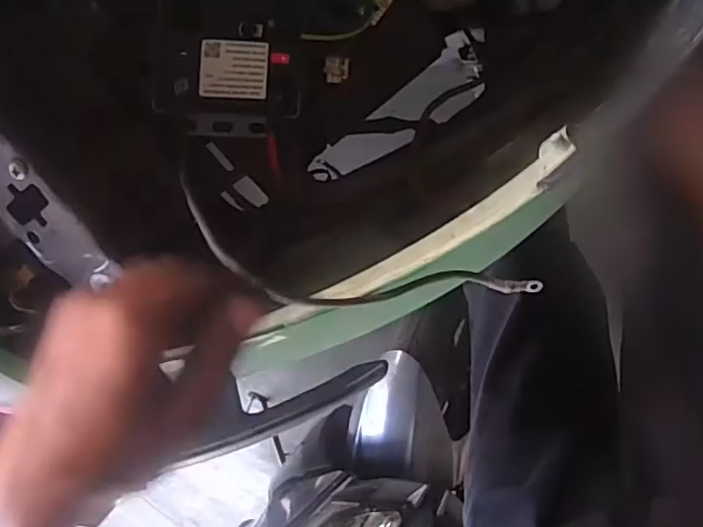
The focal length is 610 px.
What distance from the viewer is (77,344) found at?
0.21 m

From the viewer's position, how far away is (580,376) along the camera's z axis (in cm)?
55.9

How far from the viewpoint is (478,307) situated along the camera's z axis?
0.68 m

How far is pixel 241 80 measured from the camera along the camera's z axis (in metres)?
0.34

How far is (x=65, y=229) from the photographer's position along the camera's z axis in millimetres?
318

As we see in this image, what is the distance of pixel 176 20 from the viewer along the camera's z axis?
13.34 inches

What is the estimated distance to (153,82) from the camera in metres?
0.35

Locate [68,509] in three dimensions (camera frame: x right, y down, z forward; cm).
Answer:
(-11.0, 10.2, 21.2)

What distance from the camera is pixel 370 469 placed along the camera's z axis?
3.300 ft

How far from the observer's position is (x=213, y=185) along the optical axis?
1.398 feet
